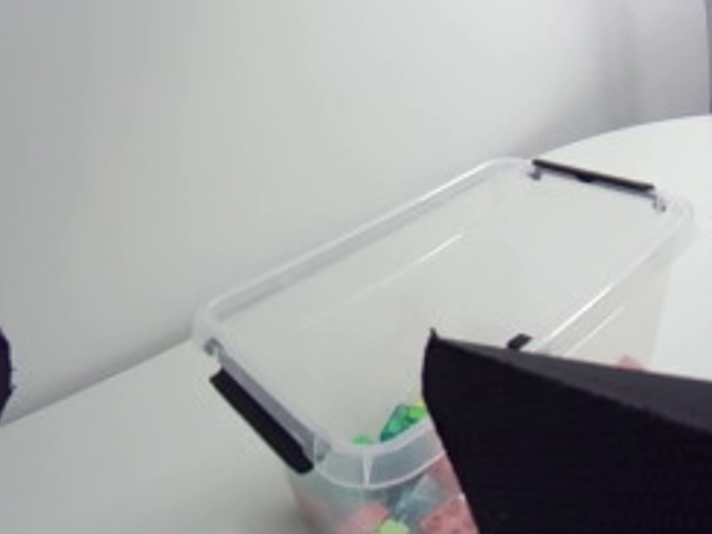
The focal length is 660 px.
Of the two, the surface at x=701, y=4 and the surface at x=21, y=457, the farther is the surface at x=701, y=4.
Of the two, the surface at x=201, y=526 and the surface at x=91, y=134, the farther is the surface at x=91, y=134.
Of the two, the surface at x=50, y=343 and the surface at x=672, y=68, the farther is the surface at x=672, y=68.
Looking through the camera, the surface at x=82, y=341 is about 0.641 m away.
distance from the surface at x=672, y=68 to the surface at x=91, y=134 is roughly 1.171 m
